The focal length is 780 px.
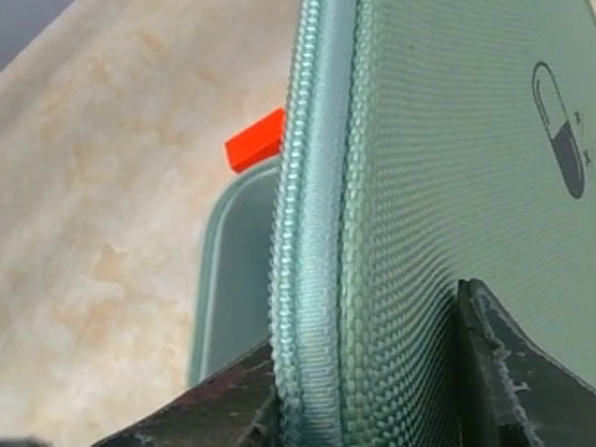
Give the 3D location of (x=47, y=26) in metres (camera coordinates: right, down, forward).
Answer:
(-0.248, -0.199, 0.822)

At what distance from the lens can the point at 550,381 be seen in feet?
0.30

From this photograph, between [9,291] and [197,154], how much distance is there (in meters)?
0.19

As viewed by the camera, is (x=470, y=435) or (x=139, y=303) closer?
(x=470, y=435)

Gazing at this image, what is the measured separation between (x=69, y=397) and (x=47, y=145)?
0.827 feet

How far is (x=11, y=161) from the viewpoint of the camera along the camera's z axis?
0.74m

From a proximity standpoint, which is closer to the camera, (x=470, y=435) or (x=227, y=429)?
(x=227, y=429)

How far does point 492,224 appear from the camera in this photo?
154mm

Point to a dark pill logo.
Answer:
(559,130)

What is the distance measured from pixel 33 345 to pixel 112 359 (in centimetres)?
8.6

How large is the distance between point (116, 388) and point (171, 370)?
4.7 cm

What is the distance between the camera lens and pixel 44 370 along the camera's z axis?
599 millimetres

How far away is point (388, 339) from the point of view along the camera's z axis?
107 mm

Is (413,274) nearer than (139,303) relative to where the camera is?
Yes

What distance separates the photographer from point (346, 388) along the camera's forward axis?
0.10 meters

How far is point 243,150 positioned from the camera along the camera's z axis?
550mm

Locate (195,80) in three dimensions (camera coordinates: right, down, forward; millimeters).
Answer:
(-82, -118, 658)

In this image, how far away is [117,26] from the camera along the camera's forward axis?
754mm
